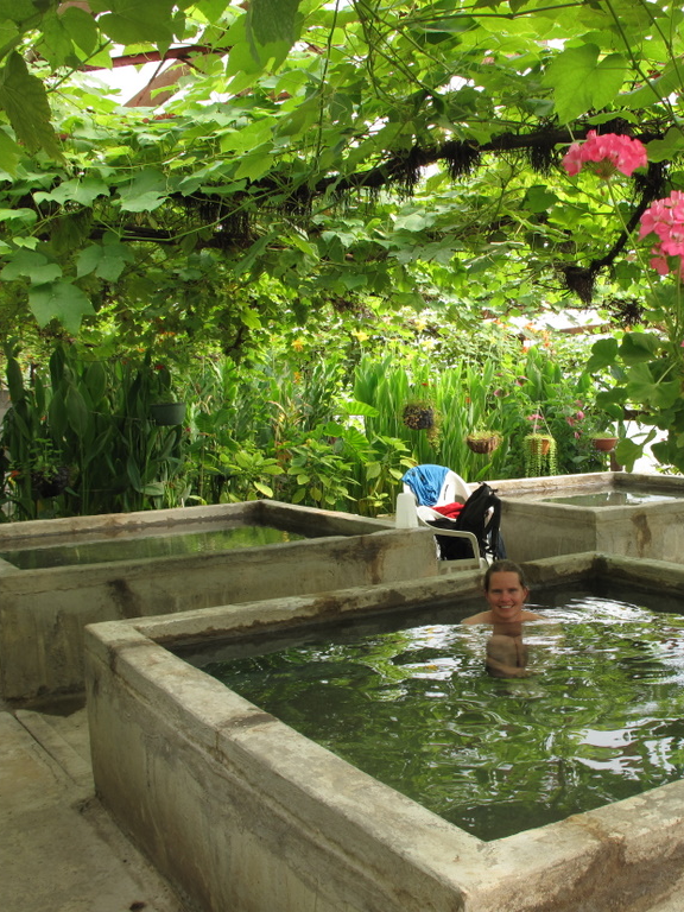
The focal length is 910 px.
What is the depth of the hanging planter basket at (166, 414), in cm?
632.4
